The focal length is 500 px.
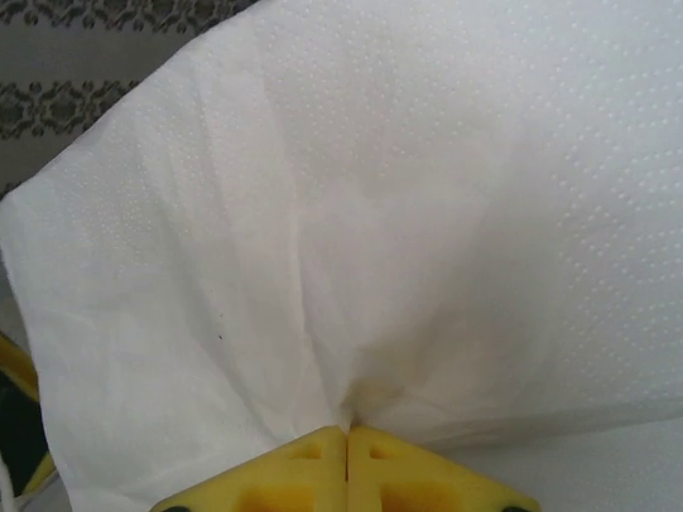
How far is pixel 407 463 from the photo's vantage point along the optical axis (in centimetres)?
7.4

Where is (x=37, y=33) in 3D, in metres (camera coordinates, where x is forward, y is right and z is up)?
(0.538, -0.329, 0.241)

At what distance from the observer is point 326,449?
0.260 ft

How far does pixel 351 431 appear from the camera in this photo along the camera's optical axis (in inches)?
3.42

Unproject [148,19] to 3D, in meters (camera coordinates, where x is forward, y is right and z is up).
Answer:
(0.613, -0.238, 0.291)

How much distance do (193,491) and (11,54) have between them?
625mm

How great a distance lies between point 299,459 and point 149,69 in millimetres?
691

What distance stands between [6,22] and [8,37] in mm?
15

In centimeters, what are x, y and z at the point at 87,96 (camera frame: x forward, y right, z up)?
(62.2, -31.8, 20.0)

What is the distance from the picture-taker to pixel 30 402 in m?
0.22

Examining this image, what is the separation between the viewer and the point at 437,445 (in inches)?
4.10

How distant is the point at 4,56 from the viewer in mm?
530

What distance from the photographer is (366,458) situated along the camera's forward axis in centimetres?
7.6

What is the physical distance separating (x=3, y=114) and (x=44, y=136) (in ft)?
0.18

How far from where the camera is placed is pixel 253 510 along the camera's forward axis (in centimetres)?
7.0

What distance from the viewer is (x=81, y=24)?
564mm
